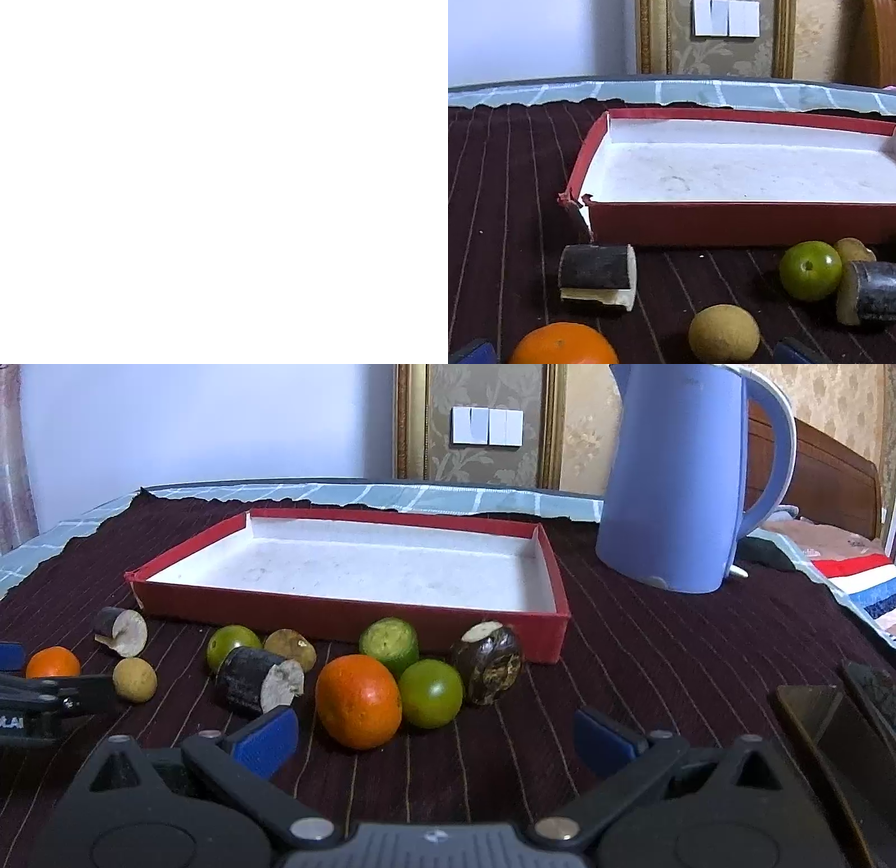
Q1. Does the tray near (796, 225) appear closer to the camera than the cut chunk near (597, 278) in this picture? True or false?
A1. false

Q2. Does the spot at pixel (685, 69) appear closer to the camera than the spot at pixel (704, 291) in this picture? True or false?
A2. false

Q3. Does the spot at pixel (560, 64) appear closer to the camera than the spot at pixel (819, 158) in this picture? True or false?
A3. false

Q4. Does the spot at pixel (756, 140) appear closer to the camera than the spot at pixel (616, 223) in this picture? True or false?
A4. false

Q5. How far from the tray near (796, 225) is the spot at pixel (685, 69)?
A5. 80.1 centimetres

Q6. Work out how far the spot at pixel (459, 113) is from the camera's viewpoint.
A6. 54.7 centimetres

